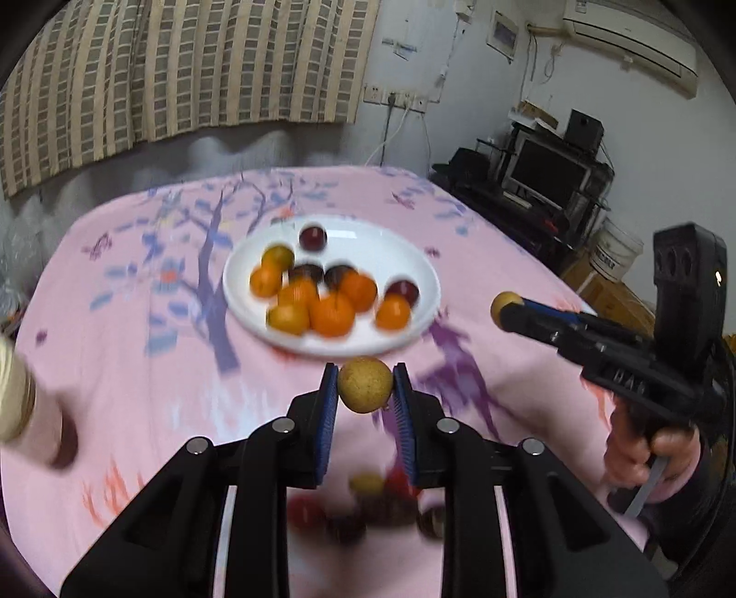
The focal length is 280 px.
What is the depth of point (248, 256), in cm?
33.0
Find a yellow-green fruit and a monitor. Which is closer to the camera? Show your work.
Yellow-green fruit: pixel (364, 378), depth ≈ 10.8 cm
Monitor: pixel (553, 175), depth ≈ 111.6 cm
Compare the depths: 10.8 < 111.6
Closer to the camera: yellow-green fruit
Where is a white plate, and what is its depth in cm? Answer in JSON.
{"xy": [366, 245], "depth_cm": 40.9}
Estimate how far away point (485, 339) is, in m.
0.321
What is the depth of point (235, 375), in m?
0.233
